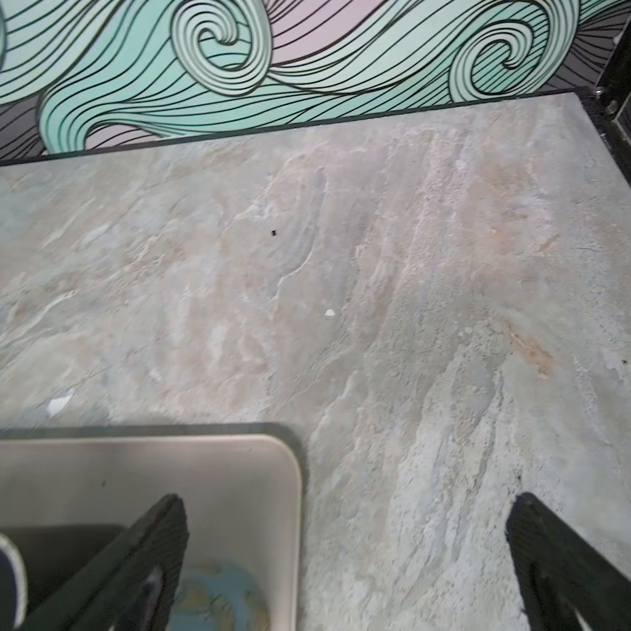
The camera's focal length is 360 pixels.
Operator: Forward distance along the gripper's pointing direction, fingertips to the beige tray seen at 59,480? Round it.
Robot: I'd say 13 cm.
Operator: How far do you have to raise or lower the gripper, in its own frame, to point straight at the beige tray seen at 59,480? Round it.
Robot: The gripper should go 15 cm down.
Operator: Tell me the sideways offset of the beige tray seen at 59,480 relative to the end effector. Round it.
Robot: 22 cm to the left, approximately.
